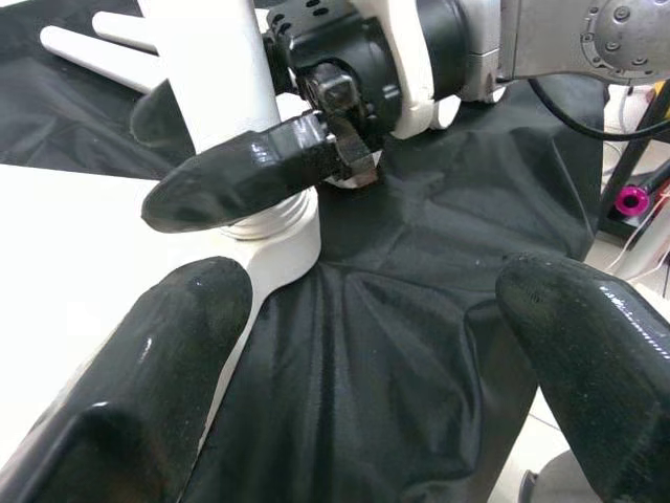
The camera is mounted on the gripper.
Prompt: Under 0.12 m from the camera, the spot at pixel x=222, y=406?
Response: no

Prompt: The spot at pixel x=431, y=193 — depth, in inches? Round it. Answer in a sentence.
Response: Measured from the camera, the spot at pixel x=431, y=193 is 11 in away.

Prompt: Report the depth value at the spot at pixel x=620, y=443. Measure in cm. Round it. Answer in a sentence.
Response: The estimated depth of the spot at pixel x=620, y=443 from the camera is 6 cm.

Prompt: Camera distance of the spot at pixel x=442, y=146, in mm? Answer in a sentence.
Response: Along the camera's viewing axis, the spot at pixel x=442, y=146 is 303 mm out.

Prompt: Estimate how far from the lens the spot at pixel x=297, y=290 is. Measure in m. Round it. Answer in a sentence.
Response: The camera sees the spot at pixel x=297, y=290 at a depth of 0.24 m.

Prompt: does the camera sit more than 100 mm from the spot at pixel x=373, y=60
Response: yes

